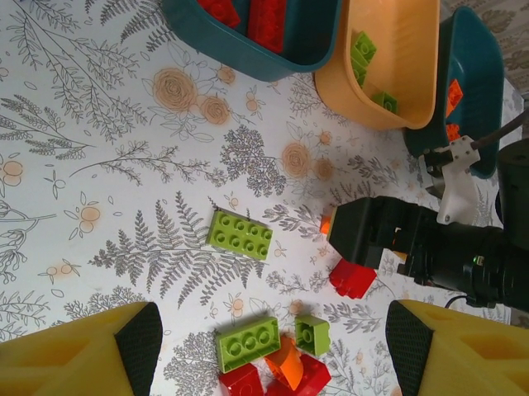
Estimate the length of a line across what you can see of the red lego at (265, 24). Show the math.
Real size ≈ 3.6 cm
Endpoints: (249, 23), (283, 27)
Size in the image = √((283 - 249)² + (27 - 23)²) = 34 px
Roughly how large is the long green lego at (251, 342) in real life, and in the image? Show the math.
Real size ≈ 6.5 cm
Endpoints: (217, 355), (279, 333)
Size in the image = √((279 - 217)² + (355 - 333)²) = 66 px
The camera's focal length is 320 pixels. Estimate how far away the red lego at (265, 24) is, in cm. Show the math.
Distance = focal length × real size / size in the image = 320 × 3.6 / 34 = 33.9 cm
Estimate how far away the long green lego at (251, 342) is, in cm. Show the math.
Distance = focal length × real size / size in the image = 320 × 6.5 / 66 = 31.5 cm
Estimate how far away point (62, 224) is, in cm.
23.6
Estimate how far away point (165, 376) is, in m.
0.271
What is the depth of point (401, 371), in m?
0.086
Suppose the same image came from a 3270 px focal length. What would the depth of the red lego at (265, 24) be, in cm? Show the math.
Distance = focal length × real size / size in the image = 3270 × 3.6 / 34 = 346.2 cm
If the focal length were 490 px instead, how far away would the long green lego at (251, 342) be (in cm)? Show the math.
Distance = focal length × real size / size in the image = 490 × 6.5 / 66 = 48.3 cm
